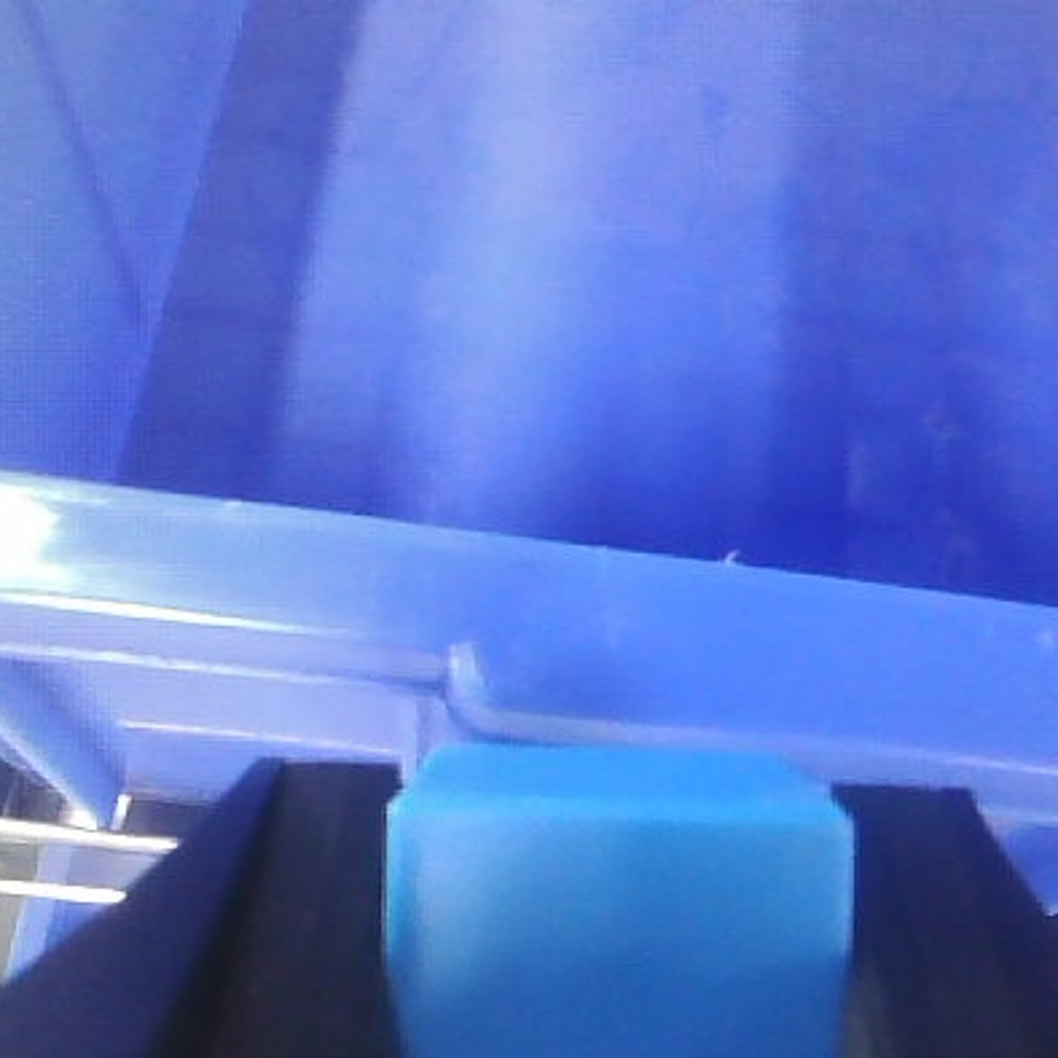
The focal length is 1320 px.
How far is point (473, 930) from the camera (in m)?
0.094
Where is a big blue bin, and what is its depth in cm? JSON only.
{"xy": [449, 369], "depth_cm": 36.6}
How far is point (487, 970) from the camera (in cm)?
9.4
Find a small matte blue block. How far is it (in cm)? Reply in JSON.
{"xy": [621, 919], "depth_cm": 9.5}
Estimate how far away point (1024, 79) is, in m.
0.438
